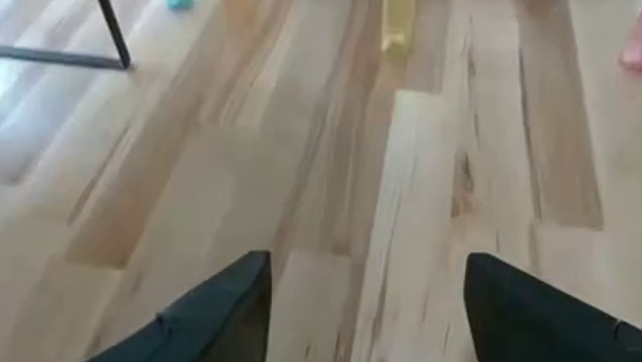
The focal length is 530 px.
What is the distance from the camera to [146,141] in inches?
14.03

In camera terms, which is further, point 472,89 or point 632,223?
point 472,89

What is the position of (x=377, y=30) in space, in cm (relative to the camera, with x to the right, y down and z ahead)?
(4.5, -12.0, 42.5)

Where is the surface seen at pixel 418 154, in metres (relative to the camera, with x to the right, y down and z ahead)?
(0.063, -0.017, 0.341)

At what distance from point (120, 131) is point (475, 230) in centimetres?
24.1

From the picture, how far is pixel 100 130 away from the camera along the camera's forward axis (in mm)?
365

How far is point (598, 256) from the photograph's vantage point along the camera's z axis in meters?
0.289

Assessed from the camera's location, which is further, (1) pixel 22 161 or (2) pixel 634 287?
(1) pixel 22 161

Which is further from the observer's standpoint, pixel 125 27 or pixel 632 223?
pixel 125 27

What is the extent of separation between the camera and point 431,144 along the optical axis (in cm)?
34.5

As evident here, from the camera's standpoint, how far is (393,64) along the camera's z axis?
0.397m

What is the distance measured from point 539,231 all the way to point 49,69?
36.8 cm

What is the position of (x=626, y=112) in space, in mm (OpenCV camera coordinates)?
(210, -47, 359)

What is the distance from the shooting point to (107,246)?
305 mm

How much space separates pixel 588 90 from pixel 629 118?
0.034 m

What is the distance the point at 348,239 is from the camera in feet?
0.990

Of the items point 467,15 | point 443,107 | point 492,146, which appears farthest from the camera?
point 467,15

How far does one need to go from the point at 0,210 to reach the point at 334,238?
0.205m

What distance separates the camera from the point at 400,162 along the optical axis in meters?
0.337

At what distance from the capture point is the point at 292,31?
16.85 inches

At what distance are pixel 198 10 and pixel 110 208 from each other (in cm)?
20.7

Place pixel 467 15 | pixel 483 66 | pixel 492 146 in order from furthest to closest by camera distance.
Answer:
pixel 467 15
pixel 483 66
pixel 492 146

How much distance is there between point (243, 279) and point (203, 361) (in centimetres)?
2.7
